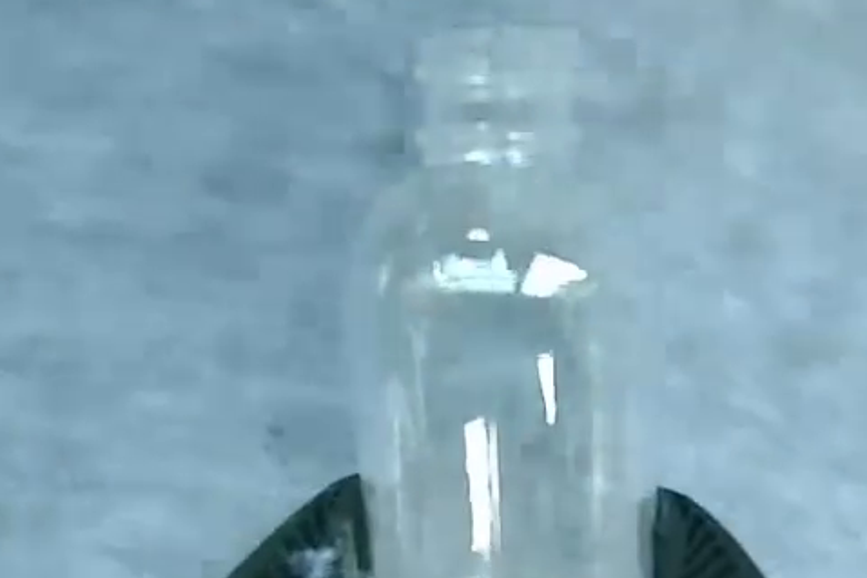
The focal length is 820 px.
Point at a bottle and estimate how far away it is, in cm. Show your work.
Position in the image: (488, 339)
Opposite edges: (357, 419), (622, 405)
Apparent size = sqrt((622 - 357)^2 + (419 - 405)^2) = 265 px
Physical size: about 4.2 cm
Depth = focal length * physical size / apparent size = 820 * 4.2 / 265 = 13.0 cm
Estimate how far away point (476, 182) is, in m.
0.118
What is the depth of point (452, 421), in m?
0.125
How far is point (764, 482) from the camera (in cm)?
13.9
